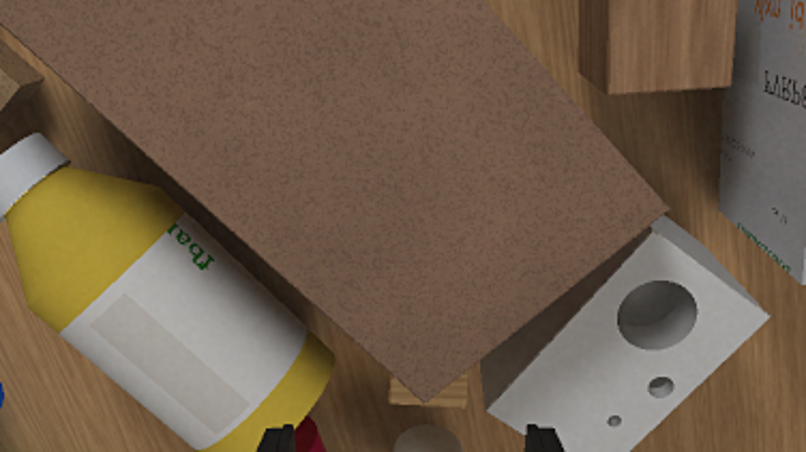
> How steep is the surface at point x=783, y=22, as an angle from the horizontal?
~90°
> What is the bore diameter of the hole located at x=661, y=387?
~0.8 centimetres
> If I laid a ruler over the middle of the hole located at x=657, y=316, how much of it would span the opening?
~2.4 centimetres
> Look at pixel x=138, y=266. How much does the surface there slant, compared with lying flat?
~41°
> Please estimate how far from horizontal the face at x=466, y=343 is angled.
~0°
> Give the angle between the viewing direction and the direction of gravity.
~21°
